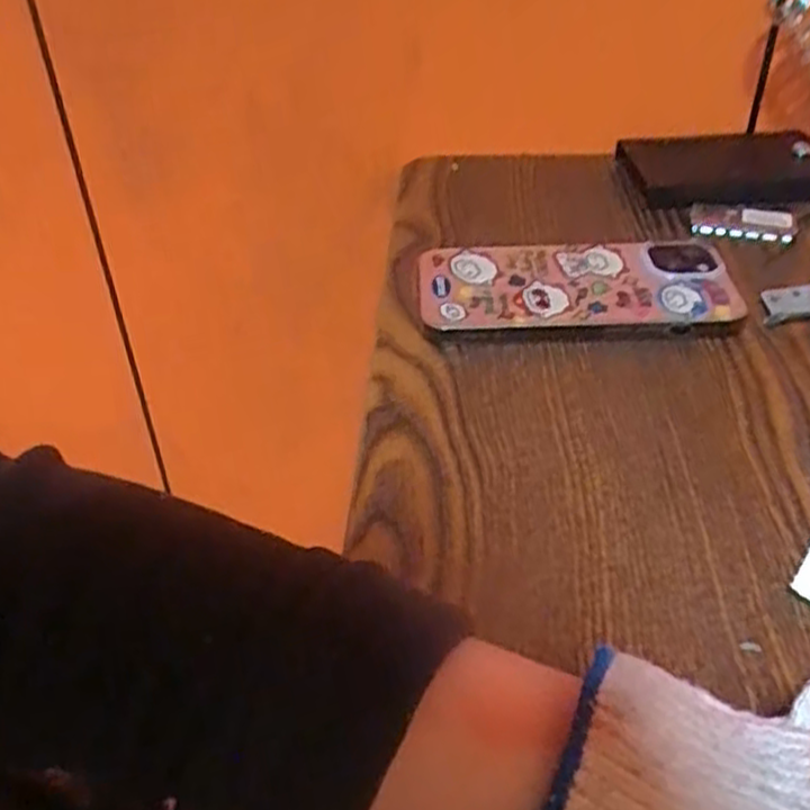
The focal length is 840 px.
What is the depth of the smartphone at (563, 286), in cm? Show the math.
Edge pixels: (418, 296), (736, 285)
True size across the view: about 13.7 cm
Size in pixels = sqrt((736 - 418)^2 + (296 - 285)^2) = 318 px
Distance = focal length * true size / size in pixels = 840 * 13.7 / 318 = 36.2 cm
